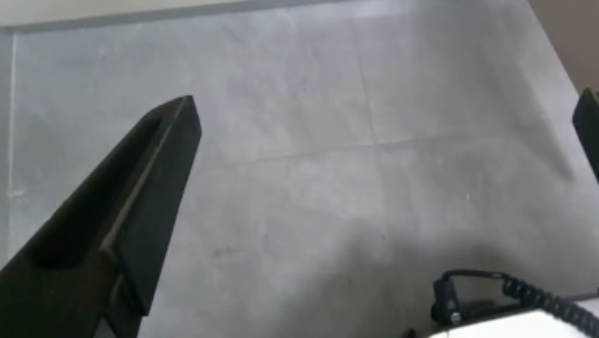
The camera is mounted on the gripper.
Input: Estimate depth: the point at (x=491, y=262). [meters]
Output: Depth: 0.763 m.
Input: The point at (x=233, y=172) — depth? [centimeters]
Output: 78.0 cm or so.
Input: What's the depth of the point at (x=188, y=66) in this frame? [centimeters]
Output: 79.6 cm or so.
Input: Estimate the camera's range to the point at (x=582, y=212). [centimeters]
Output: The point at (x=582, y=212) sits about 78.3 cm away.
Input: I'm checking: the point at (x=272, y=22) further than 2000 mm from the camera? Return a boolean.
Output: False
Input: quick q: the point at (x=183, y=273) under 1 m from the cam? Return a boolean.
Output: True
